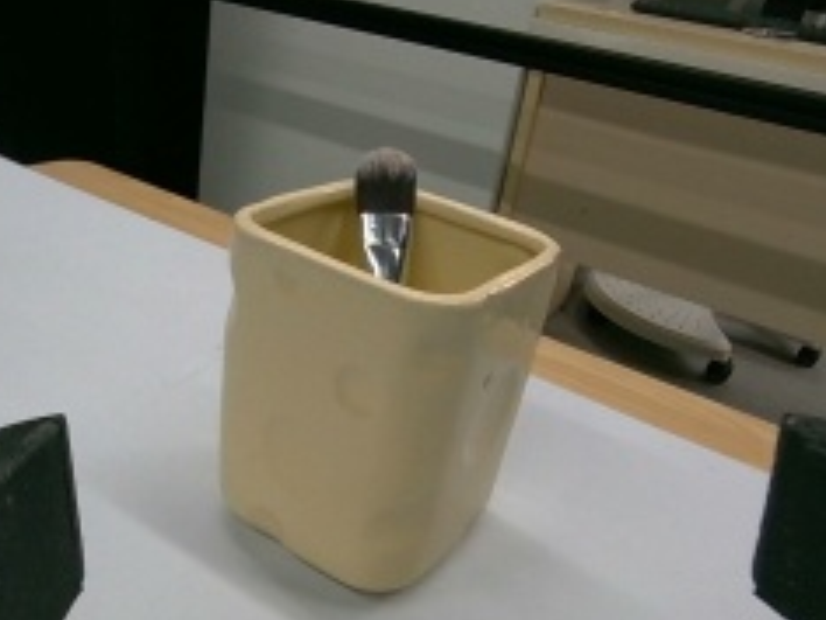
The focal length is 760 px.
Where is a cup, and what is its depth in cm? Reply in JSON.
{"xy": [376, 369], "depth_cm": 20.0}
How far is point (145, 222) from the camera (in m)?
0.514
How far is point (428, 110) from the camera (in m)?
1.475
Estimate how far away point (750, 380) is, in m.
1.814
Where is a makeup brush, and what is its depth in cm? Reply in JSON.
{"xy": [386, 169], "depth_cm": 25.8}
